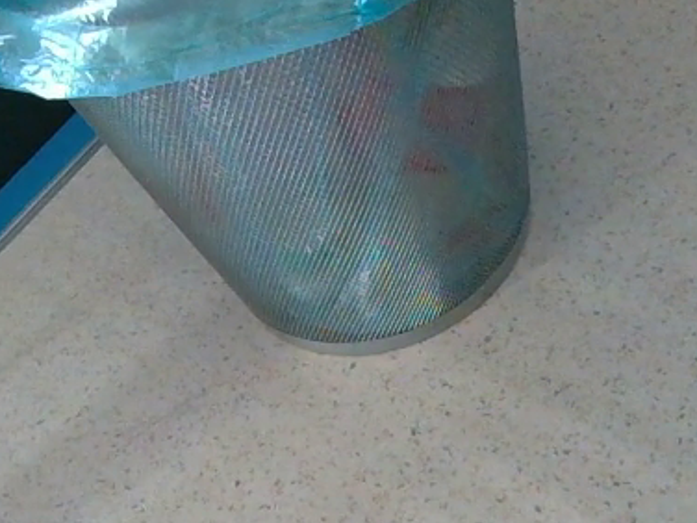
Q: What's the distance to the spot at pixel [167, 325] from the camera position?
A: 21.3 in
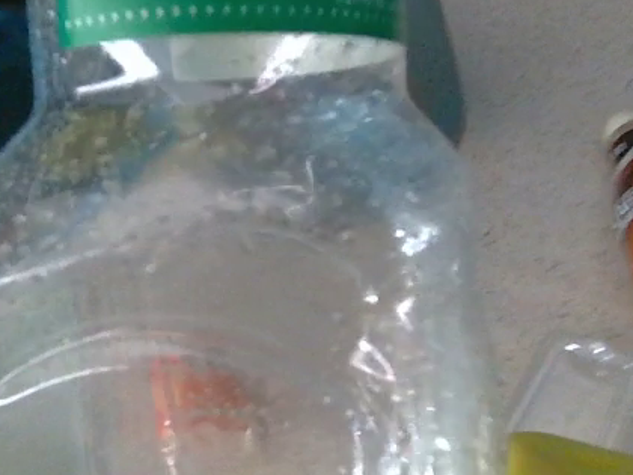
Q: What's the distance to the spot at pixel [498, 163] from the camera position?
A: 18.8 in
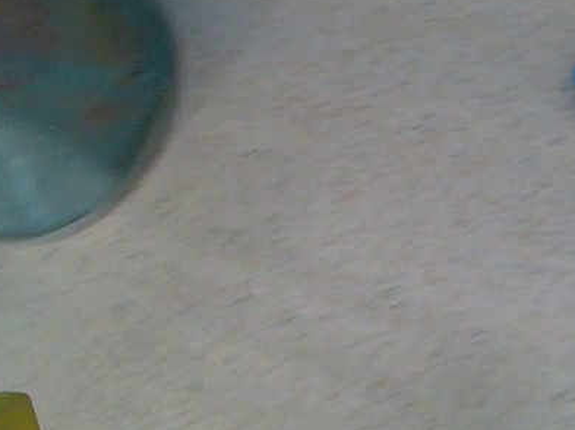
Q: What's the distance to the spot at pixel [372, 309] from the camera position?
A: 12.4 in
